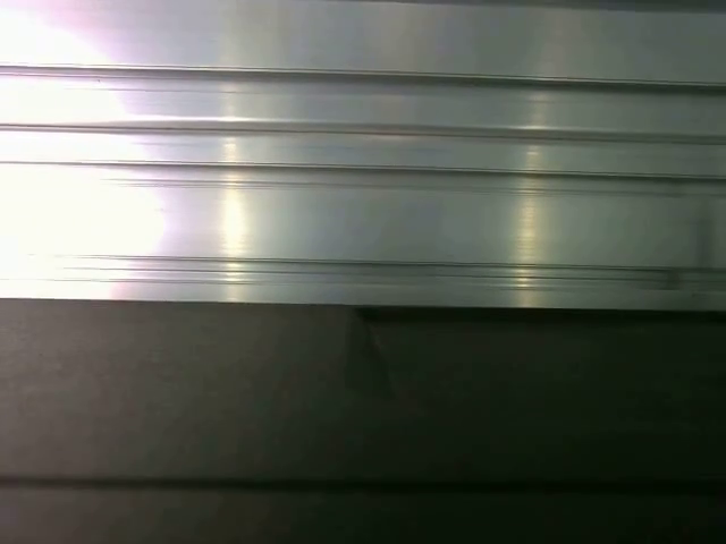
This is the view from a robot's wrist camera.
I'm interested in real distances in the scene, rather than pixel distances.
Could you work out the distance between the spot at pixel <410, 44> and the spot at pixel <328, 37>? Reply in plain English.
My estimate is 0.034 m.

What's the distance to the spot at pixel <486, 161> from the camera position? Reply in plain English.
Close to 0.198 m.

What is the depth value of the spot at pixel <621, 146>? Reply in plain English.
0.197 m, roughly.

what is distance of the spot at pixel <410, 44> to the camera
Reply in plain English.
Looks like 0.185 m.

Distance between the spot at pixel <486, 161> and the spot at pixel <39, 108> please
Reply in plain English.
My estimate is 0.193 m.

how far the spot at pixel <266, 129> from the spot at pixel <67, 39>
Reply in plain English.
It comes to 0.089 m.

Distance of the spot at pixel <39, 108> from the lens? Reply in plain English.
Roughly 0.188 m from the viewpoint.

